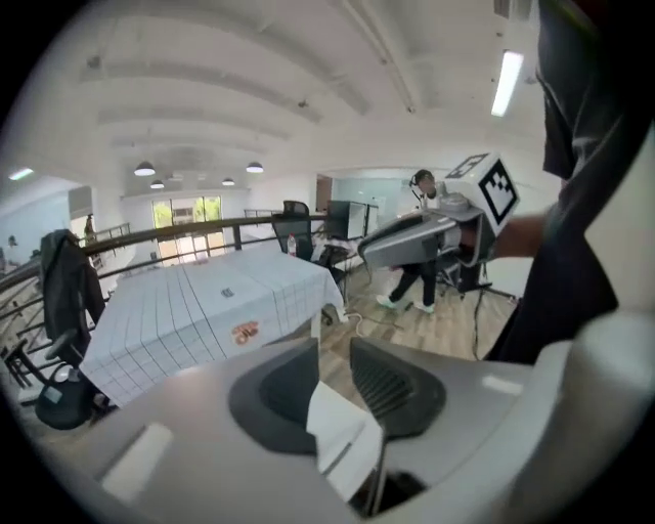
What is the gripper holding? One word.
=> Nothing
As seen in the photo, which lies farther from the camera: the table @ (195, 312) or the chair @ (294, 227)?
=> the chair
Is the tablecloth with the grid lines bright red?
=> No, it's white with dark lines.
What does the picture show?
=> A fisheye view of a bright, open office-like room with a cloth-covered table, black office chairs, a railing and people, with dark gripper fingers in the foreground.
